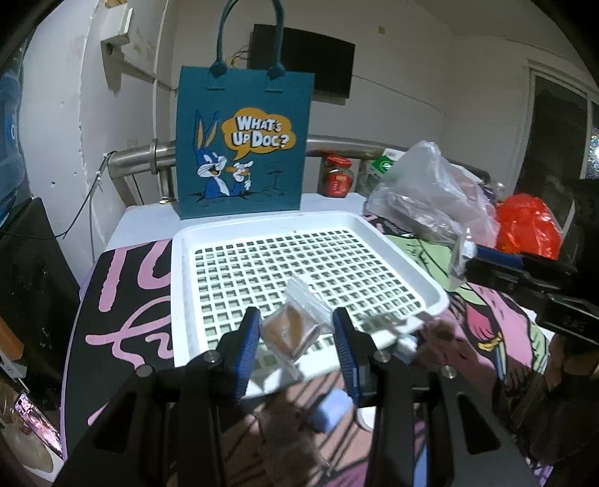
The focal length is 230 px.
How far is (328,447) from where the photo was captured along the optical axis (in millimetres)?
138

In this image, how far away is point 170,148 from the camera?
404 mm

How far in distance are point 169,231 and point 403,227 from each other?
1.557 ft

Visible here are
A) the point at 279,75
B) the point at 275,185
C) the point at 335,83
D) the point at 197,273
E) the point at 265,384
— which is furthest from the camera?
the point at 335,83

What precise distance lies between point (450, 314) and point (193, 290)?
0.349 metres

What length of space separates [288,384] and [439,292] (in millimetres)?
224

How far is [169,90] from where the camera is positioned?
3.207 feet

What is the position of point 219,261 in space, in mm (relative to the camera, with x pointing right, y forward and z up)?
(-104, 301, -11)

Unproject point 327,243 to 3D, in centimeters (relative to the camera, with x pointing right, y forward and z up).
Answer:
(4.8, 36.6, 1.5)

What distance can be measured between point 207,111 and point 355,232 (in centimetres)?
34.8

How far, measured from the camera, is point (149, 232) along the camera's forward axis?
0.358 metres

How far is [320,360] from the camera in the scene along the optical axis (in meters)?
0.173

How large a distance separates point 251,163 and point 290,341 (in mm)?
389

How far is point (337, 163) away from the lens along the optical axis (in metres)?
0.529

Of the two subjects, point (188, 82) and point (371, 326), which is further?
point (188, 82)

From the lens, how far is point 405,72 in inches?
56.71

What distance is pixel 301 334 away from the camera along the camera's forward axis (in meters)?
0.114

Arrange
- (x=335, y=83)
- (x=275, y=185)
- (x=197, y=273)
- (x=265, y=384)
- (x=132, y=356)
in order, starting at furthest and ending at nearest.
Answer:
(x=335, y=83), (x=275, y=185), (x=197, y=273), (x=132, y=356), (x=265, y=384)

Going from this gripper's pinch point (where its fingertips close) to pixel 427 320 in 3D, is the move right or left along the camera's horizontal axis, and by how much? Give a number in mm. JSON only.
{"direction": "right", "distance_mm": 146}

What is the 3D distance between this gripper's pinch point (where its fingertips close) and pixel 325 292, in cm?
15.1

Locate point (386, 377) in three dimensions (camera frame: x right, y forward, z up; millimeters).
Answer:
(31, 67, -43)

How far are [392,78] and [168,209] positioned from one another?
2089mm

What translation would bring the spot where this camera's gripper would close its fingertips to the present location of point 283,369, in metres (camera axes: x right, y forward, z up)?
(-0.010, 0.032, -0.056)

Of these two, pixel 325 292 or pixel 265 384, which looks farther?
pixel 325 292

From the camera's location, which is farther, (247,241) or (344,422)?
(247,241)

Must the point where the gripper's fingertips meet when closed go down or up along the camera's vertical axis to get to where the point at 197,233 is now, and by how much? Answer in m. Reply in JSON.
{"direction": "up", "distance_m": 0.063}

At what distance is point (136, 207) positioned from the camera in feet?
1.421
